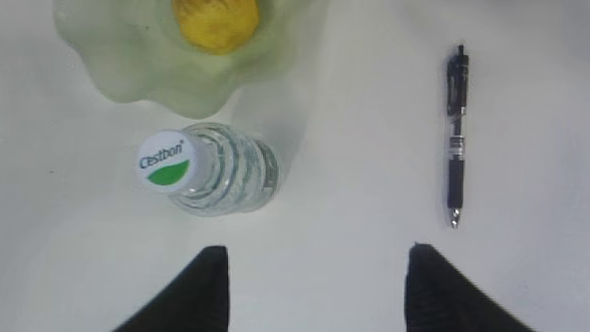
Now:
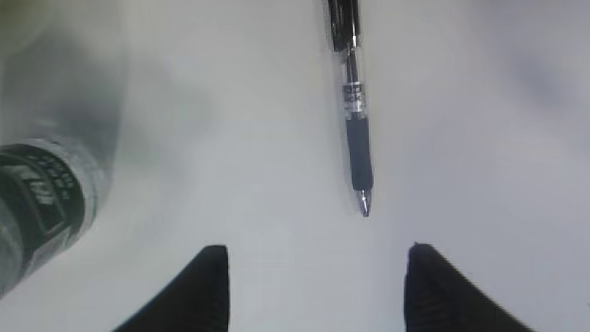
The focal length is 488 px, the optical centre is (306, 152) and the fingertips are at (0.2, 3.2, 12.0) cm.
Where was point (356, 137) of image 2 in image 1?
[454, 172]
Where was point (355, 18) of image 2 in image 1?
[464, 96]
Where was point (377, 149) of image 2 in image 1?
[467, 184]
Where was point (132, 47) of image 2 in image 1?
[318, 100]
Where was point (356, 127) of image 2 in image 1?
[455, 165]
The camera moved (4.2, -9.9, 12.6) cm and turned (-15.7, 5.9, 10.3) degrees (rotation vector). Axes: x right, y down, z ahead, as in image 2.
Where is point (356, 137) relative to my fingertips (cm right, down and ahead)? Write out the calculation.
In image 1: (454, 172)
Lens distortion: small
Corrected for the turn = (454, 172) rotated by (15.7, -5.9, -10.3) degrees = (394, 15)
Disparity in y = 15 - 137 = -122 px
Pixels from centre = 15 - 152 = -137 px
Depth = (focal length * move down - pixels from centre * move ahead) / disparity = (488 * (-9.9) - (-137) * 12.6) / (-122) = (-4831.2 - (-1726.2)) / (-122) = -3105 / (-122) = 25.5 cm
Right of the camera = (x - centre x) * depth / focal length = (356 - 306) * 25.5 / 488 = 2.6 cm
Down from the camera = (y - centre y) * depth / focal length = (137 - 152) * 25.5 / 488 = -0.8 cm
Offset = (right, down, depth) - fingertips = (2.6, -0.8, 25.5) - (0.2, 3.2, 12.0) = (2.4, -4.0, 13.5) cm
Is that point where the fingertips would close? no
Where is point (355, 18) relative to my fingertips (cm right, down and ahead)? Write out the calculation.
In image 1: (464, 96)
Lens distortion: small
Corrected for the turn = (464, 96) rotated by (15.7, -5.9, -10.3) degrees = (395, -69)
Disparity in y = -69 - 18 = -87 px
Pixels from centre = -69 - 152 = -221 px
Depth = (focal length * move down - pixels from centre * move ahead) / disparity = (488 * (-9.9) - (-221) * 12.6) / (-87) = (-4831.2 - (-2784.6)) / (-87) = -2046.6 / (-87) = 23.5 cm
Right of the camera = (x - centre x) * depth / focal length = (355 - 306) * 23.5 / 488 = 2.4 cm
Down from the camera = (y - centre y) * depth / focal length = (18 - 152) * 23.5 / 488 = -6.5 cm
Offset = (right, down, depth) - fingertips = (2.4, -6.5, 23.5) - (0.2, 3.2, 12.0) = (2.2, -9.7, 11.5) cm
Is that point where the fingertips would close? no
